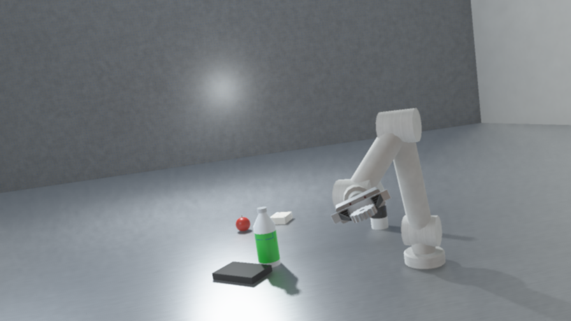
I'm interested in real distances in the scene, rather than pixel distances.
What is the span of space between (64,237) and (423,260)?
1.746 metres

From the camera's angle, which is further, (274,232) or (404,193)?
(274,232)

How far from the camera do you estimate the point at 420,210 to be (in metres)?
1.144

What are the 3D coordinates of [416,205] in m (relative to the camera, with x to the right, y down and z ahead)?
(0.337, 0.116, 1.139)

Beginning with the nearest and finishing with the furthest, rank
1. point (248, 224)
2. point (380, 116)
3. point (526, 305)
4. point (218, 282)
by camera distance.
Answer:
1. point (526, 305)
2. point (380, 116)
3. point (218, 282)
4. point (248, 224)

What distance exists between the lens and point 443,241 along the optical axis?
4.475ft

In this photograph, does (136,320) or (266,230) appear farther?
(266,230)

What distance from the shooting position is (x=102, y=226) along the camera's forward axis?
2294 mm

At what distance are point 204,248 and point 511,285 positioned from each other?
1.038 m

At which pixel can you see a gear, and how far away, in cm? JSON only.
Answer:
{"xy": [363, 213], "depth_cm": 82.9}

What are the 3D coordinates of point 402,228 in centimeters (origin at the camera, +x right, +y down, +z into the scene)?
(31.5, 18.3, 119.4)

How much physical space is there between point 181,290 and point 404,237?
640 millimetres

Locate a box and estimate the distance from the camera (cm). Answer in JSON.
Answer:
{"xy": [242, 272], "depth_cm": 127.4}

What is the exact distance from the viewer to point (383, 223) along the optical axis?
5.176 feet

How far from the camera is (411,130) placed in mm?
1030

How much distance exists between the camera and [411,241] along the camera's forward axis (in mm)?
1187

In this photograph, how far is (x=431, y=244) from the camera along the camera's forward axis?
116.8cm

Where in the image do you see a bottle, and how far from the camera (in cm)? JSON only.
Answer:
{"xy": [266, 239], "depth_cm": 133.2}

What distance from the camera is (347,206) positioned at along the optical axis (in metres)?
0.937

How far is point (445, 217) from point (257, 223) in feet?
2.374
